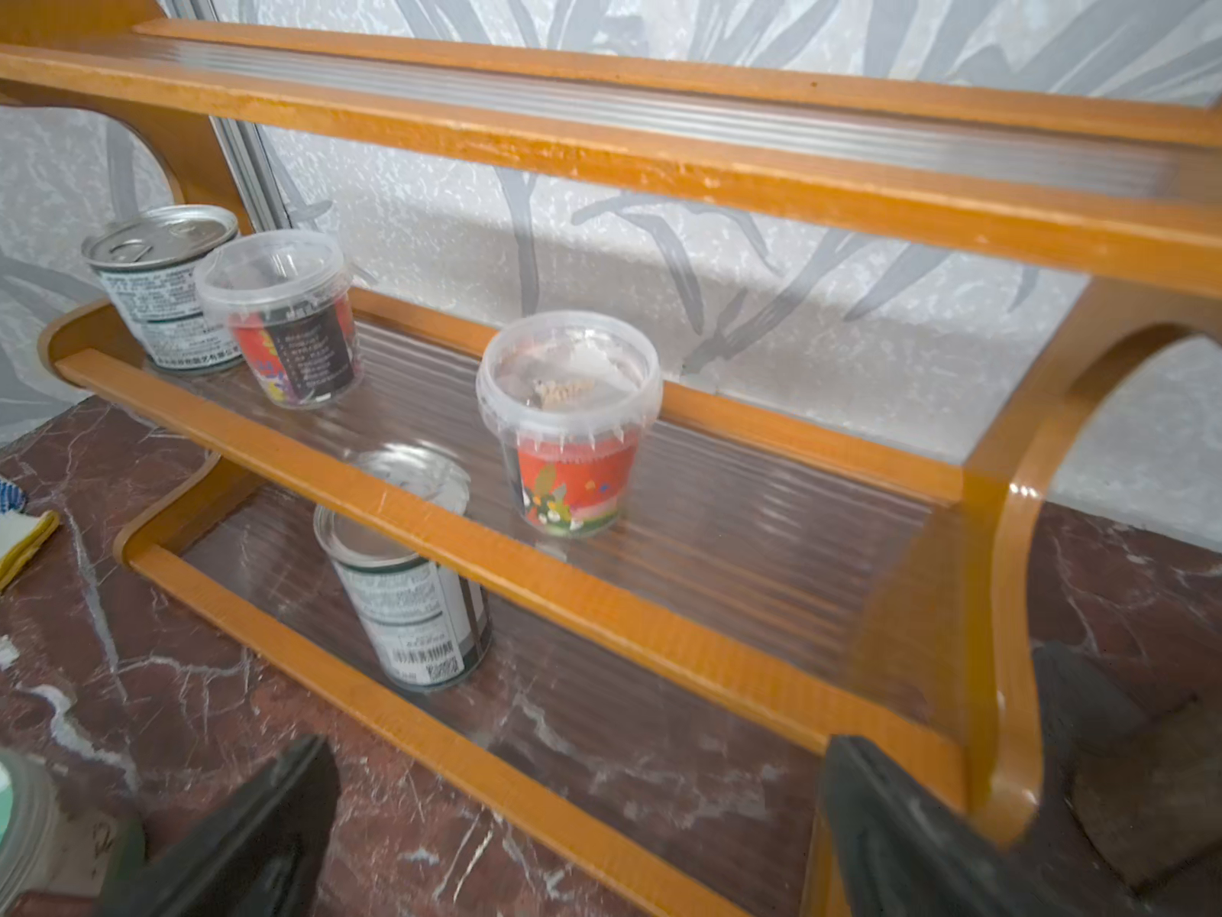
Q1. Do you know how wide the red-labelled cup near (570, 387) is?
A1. 6.1 centimeters

